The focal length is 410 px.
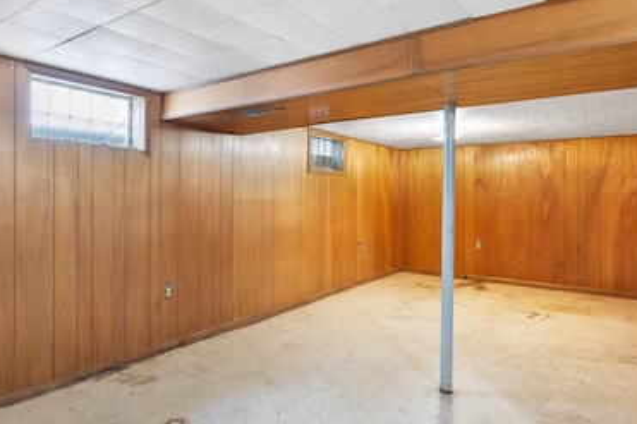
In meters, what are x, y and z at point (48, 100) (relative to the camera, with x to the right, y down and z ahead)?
(-1.99, -0.82, 2.90)

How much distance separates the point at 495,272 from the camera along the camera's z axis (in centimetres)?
676

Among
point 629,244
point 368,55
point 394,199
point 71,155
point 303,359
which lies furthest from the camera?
point 394,199

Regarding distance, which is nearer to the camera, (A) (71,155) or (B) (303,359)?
(A) (71,155)

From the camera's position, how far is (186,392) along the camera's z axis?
288 cm

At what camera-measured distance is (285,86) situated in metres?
2.77

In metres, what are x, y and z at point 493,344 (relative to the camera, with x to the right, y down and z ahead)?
(1.64, 1.24, 3.97)

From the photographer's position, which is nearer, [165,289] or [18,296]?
[18,296]

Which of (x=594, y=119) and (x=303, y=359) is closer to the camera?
(x=303, y=359)

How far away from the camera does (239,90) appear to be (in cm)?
298

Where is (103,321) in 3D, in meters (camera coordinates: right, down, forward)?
(-1.71, 0.87, 3.19)

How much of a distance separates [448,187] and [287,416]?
2.00 metres

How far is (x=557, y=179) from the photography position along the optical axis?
6.24 meters

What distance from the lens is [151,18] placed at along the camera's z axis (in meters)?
2.03

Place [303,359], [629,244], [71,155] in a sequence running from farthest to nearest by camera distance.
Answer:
1. [629,244]
2. [303,359]
3. [71,155]

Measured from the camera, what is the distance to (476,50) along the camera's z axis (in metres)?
2.09

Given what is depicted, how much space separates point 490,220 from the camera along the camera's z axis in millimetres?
6785

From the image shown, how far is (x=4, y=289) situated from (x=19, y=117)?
1161 mm

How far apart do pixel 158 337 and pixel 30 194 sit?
1.59m

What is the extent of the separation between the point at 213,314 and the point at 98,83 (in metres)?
2.35

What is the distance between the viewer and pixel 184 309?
3792 mm

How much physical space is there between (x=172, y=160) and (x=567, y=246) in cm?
568

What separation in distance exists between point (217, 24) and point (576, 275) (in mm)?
6174
